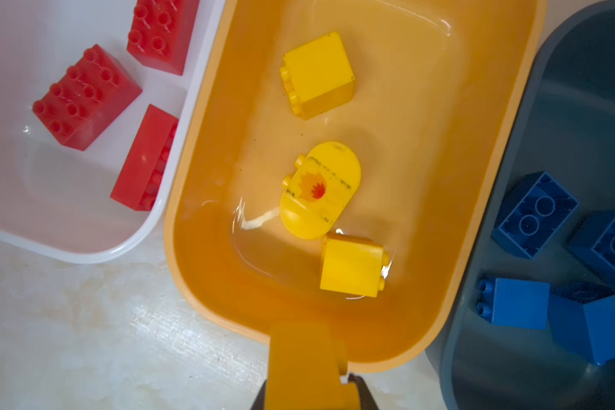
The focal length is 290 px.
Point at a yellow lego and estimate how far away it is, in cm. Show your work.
Pixel: (354, 259)
Edge pixels: (322, 260), (381, 270)
Span in pixels = √((381 − 322)² + (270 − 260)²) = 60 px
Real span ≈ 3.9 cm
Depth = focal length × real span ÷ span in pixels = 290 × 3.9 ÷ 60 = 18.9 cm
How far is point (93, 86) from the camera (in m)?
0.196
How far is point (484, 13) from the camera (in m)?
0.183
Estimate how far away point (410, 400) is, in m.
0.227
